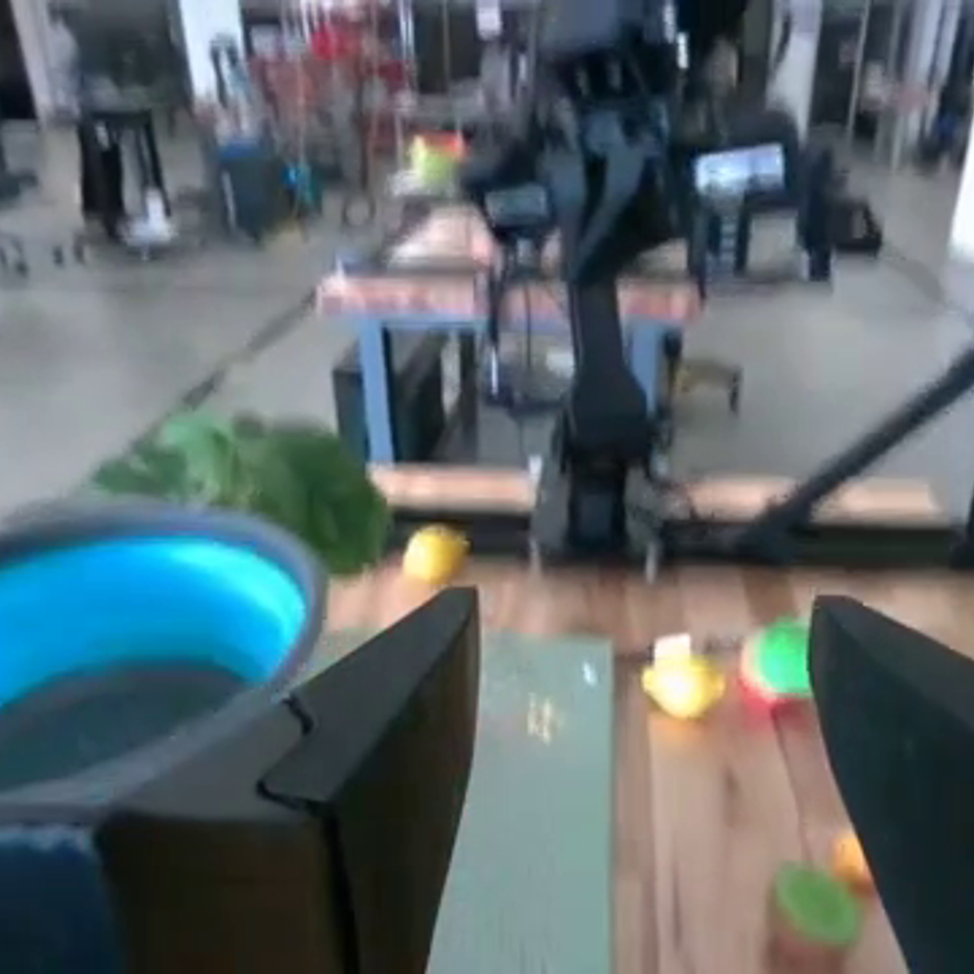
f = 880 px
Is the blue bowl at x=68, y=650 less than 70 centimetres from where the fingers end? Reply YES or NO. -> YES
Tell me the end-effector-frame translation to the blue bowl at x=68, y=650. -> 24.5 centimetres left, 15.4 centimetres down and 26.2 centimetres forward
